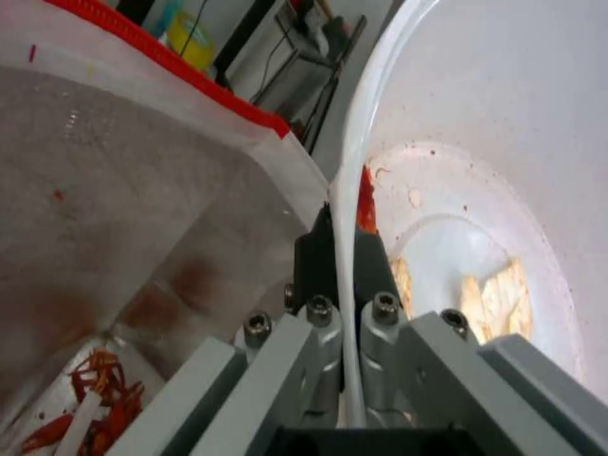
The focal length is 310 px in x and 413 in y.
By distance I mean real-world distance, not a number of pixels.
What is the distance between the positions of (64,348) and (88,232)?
0.154 metres

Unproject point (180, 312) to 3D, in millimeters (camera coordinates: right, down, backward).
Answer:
(-132, 68, -323)

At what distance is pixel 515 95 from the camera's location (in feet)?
0.596

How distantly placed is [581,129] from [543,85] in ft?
0.100

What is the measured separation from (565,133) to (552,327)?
0.090 m

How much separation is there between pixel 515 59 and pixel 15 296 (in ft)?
1.061

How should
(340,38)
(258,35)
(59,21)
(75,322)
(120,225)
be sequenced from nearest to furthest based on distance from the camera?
1. (59,21)
2. (120,225)
3. (75,322)
4. (258,35)
5. (340,38)

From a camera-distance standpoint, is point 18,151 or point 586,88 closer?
point 18,151

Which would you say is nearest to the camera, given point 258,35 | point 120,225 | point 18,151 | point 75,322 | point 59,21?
point 59,21

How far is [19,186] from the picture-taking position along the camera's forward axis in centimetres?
14.6

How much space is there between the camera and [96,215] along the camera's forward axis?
19.8 cm

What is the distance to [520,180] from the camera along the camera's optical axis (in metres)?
0.199

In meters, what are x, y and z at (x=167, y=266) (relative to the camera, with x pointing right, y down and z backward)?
(-0.127, 0.028, -0.283)

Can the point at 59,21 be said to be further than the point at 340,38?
No

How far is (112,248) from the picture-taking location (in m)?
0.236

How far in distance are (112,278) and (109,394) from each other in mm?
120

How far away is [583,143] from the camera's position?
18.0cm

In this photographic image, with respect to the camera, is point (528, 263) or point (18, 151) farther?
point (528, 263)

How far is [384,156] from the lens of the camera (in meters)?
0.186

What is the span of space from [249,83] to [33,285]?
1.464 meters

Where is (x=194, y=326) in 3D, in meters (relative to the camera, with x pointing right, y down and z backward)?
(-0.119, 0.081, -0.332)

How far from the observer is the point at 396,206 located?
0.185 meters

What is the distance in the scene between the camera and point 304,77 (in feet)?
6.513
